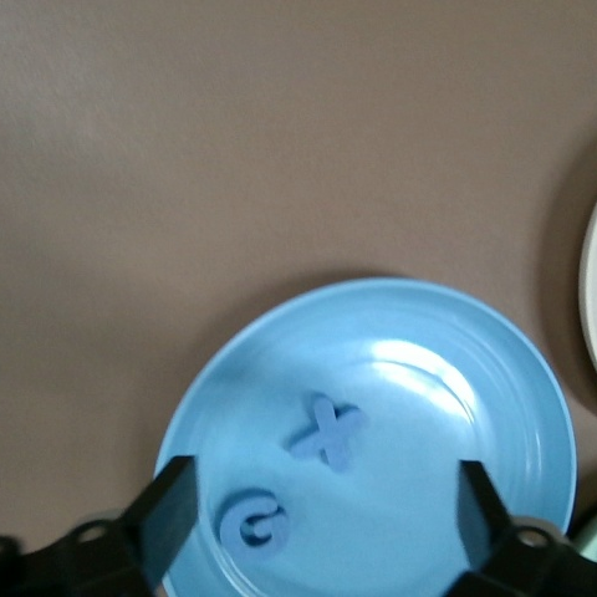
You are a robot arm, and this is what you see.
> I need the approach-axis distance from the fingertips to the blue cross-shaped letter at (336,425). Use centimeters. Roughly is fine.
About 6 centimeters.
